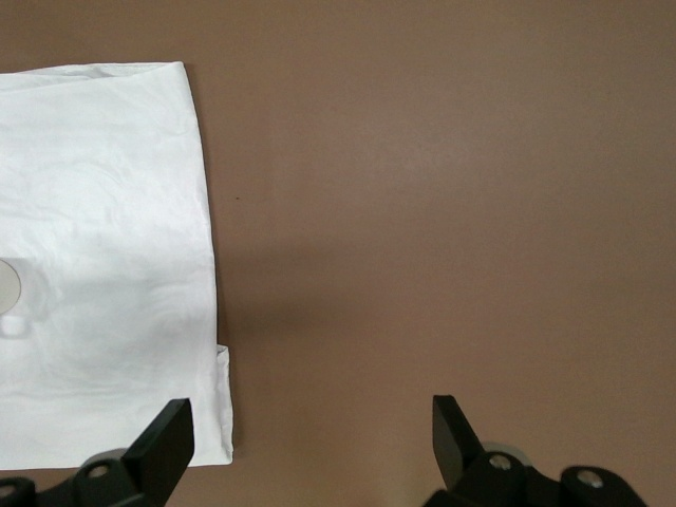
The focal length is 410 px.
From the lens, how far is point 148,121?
0.567 metres

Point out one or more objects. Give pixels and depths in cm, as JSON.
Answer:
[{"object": "cloth", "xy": [96, 189], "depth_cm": 58.6}]

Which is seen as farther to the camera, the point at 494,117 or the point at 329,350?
the point at 329,350

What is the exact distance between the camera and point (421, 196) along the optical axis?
1.913 ft

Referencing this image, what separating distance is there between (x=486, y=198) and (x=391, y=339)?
24.9cm

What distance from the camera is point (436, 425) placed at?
0.460ft

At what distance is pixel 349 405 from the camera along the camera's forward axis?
0.634m

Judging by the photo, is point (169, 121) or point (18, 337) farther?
point (18, 337)

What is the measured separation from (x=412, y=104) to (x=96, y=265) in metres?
0.515

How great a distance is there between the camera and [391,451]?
644mm

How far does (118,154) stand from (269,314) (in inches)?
12.36

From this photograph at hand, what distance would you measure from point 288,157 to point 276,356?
0.976 feet

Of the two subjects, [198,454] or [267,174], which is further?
[198,454]

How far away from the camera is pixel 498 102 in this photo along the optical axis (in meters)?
0.561

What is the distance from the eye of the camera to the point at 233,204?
0.592 m

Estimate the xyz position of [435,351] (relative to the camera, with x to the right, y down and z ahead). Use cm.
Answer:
(14.4, 14.5, 61.6)

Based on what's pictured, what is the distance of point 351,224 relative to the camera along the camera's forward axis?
59.2 cm

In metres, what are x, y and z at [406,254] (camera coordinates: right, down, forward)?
(0.095, -0.002, 0.596)
